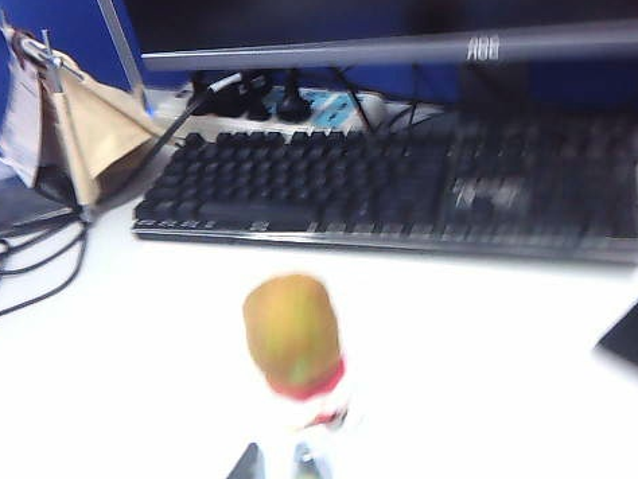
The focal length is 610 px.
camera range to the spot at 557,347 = 40 cm
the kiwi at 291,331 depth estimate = 32 cm
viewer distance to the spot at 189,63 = 57 cm
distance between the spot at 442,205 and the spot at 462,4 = 15 cm
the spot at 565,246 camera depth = 43 cm
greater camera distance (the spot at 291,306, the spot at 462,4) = The spot at 462,4
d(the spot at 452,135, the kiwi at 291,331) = 29 cm
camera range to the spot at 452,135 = 54 cm
